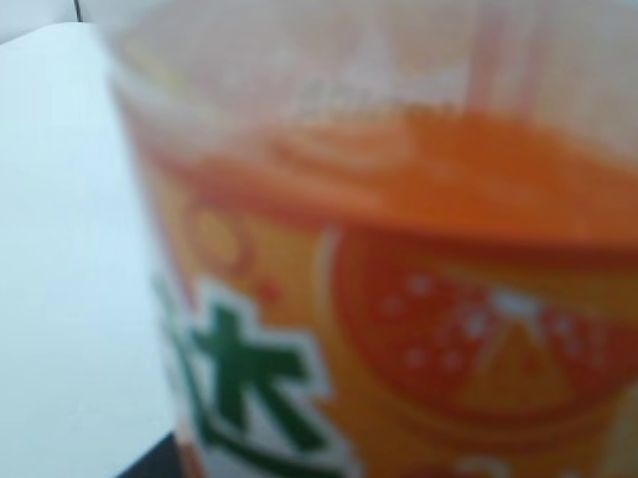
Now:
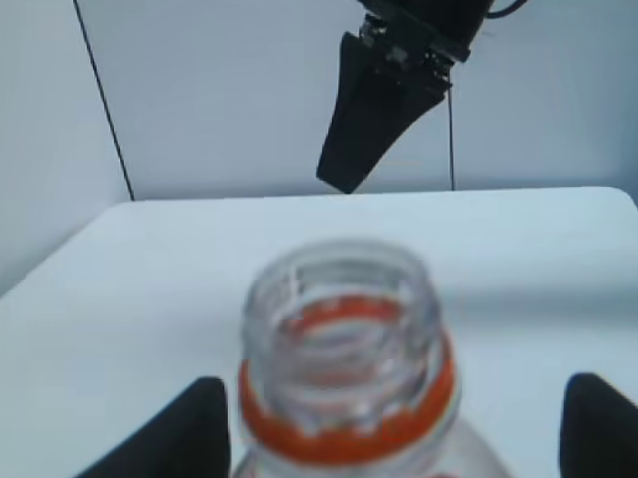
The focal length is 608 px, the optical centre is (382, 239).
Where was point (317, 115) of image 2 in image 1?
out of view
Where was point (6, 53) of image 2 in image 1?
out of view
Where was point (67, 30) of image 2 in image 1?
out of view
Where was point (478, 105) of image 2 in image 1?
out of view
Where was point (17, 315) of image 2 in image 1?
out of view
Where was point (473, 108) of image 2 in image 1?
out of view
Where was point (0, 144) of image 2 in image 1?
out of view
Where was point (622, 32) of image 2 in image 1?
out of view
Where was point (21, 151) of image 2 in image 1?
out of view
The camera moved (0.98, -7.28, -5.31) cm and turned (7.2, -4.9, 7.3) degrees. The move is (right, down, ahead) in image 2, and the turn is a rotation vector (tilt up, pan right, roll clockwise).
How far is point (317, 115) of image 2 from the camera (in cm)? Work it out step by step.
In image 1: out of view, so can't triangulate
Depth by eye ≈ 70.3 cm
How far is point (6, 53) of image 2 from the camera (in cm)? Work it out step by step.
In image 1: out of view, so can't triangulate
Depth by eye ≈ 58.7 cm
